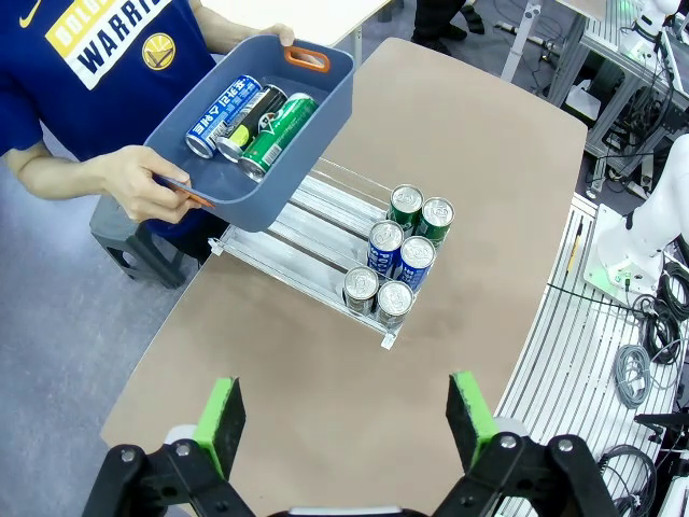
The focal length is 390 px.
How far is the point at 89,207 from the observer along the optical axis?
1801 mm

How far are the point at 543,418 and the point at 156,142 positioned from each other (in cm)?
87.3

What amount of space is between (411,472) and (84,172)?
0.674 metres

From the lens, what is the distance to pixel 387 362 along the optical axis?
2.105 ft

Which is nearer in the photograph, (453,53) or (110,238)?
(110,238)

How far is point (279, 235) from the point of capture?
72.5 centimetres

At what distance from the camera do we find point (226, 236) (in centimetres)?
72.0

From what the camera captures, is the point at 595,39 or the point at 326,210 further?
the point at 595,39

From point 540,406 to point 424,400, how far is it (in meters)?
0.312

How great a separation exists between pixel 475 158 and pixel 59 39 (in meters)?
0.810

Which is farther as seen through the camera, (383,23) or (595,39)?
(383,23)

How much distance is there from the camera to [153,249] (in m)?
1.396

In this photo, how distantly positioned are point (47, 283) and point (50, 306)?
0.448 feet

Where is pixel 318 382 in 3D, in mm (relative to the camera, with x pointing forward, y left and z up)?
(631, 46, -204)

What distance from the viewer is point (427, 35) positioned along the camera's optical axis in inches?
80.98

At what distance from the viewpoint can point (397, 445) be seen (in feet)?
1.934

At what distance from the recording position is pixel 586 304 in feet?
2.651

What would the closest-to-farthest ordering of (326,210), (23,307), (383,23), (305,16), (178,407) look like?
(178,407)
(326,210)
(305,16)
(23,307)
(383,23)

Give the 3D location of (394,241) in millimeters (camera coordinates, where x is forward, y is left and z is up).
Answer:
(567, -72, 29)

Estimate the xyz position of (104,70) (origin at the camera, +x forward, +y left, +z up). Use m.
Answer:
(0.464, 0.370, 0.294)

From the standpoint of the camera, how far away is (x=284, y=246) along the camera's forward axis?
716 millimetres

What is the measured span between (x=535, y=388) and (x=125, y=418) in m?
0.829

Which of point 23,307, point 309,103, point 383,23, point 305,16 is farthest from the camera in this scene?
point 383,23
